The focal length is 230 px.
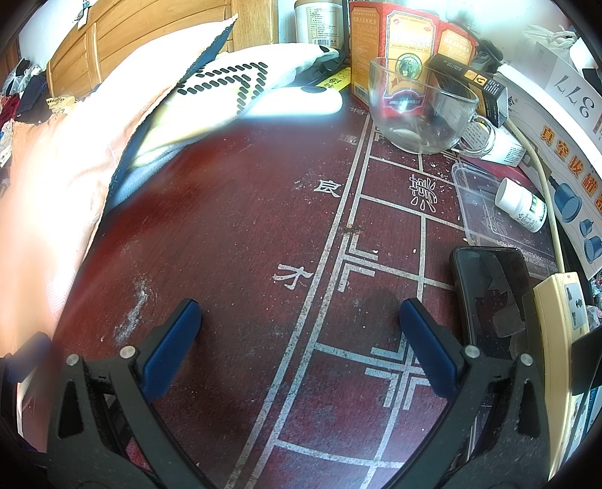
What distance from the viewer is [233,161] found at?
168 millimetres

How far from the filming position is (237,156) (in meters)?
0.17

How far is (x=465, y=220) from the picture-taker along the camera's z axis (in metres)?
0.13

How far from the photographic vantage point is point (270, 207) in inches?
5.55

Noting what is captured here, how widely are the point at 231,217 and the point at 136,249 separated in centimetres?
6.8

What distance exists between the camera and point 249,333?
0.10 meters

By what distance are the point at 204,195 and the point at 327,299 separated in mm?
106

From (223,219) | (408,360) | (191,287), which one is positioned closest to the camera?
(408,360)

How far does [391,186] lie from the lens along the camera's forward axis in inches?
5.98

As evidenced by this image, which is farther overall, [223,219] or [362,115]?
[362,115]

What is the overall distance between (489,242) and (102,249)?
276mm

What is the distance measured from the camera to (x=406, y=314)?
92 millimetres

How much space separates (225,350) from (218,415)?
3.2cm

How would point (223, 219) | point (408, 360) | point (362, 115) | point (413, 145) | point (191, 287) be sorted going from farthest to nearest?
point (362, 115)
point (413, 145)
point (223, 219)
point (191, 287)
point (408, 360)

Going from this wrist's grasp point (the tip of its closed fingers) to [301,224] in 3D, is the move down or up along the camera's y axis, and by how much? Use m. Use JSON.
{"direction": "up", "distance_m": 0.046}

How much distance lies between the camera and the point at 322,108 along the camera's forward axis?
0.19 meters

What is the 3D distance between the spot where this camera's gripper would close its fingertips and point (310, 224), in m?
0.05

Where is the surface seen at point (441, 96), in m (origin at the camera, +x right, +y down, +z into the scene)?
(0.101, -0.101, 0.116)

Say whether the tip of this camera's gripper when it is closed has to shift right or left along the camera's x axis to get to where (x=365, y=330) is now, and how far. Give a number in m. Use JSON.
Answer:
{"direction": "right", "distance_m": 0.030}

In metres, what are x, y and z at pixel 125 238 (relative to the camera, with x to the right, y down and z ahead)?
(-0.118, -0.002, 0.129)

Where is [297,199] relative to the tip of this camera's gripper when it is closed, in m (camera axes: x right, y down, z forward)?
(-0.001, -0.062, 0.015)

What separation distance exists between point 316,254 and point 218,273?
0.05 meters

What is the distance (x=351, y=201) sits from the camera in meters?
0.14

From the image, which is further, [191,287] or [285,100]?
[285,100]

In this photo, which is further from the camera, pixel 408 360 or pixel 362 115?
pixel 362 115

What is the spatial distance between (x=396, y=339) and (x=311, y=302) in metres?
0.04

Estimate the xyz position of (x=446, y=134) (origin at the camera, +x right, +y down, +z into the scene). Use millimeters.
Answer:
(120, -86, 145)
